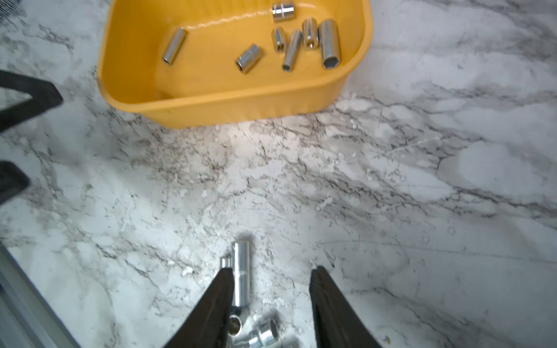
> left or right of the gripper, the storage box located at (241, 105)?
Left
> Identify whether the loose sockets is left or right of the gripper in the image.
Left
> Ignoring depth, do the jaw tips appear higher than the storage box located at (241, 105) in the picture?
No
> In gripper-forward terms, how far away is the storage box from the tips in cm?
Roughly 11.3 cm
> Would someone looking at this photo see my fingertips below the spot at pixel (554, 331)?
No
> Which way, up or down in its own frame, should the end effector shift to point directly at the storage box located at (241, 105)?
Up
